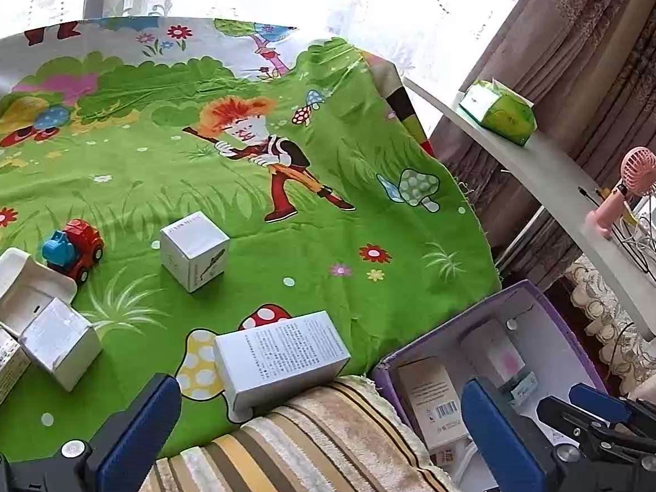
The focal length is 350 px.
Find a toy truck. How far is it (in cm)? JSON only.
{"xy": [74, 249], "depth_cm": 22.5}
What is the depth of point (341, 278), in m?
0.33
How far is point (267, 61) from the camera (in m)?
0.52
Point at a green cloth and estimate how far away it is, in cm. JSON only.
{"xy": [225, 181], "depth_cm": 37.0}
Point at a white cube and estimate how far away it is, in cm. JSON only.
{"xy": [194, 251], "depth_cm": 24.3}
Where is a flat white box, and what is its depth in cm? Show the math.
Location: (281, 358)
Edges: (273, 323), (291, 395)
Apparent span = √((291 − 273)² + (395 − 323)²) = 74 px
Physical span ≈ 5.0 cm
Depth = focal length × physical span ÷ apparent span = 350 × 5.0 ÷ 74 = 23.6 cm
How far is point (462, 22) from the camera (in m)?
0.66
